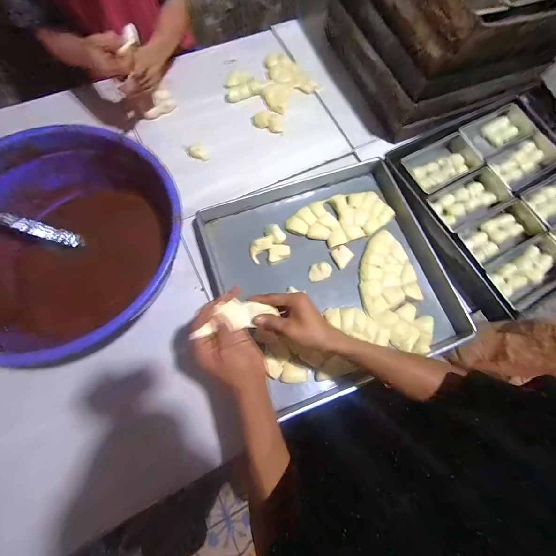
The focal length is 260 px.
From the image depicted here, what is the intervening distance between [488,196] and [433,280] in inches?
11.14

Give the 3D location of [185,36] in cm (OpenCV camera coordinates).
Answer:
(-27.0, -70.4, 76.5)

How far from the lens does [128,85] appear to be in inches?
21.79

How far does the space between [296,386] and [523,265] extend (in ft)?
1.94

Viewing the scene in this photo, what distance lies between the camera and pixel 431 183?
2.140 feet

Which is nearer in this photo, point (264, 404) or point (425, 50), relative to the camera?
point (264, 404)

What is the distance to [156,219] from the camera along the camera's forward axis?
0.64 metres

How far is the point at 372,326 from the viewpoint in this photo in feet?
1.79

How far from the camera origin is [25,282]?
0.50 meters

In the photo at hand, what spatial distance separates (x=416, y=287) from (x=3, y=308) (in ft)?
2.62

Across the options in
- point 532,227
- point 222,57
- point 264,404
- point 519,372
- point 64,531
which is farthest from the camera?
point 519,372

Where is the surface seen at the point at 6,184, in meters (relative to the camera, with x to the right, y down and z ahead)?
(-0.531, -0.182, 0.513)

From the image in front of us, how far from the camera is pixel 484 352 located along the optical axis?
3.992 feet

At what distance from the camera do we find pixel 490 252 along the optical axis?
0.61 m

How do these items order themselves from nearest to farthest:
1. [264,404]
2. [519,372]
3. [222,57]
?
[264,404], [222,57], [519,372]

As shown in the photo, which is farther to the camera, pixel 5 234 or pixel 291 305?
pixel 5 234

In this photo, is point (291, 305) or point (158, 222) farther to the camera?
point (158, 222)

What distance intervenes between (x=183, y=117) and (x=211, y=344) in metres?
0.72

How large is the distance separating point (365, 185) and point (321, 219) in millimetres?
169

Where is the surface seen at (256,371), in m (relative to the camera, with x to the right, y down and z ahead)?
(-0.029, 0.128, 0.360)

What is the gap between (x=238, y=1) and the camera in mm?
1018

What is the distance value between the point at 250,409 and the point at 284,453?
3.33 inches

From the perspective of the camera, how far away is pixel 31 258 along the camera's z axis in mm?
521
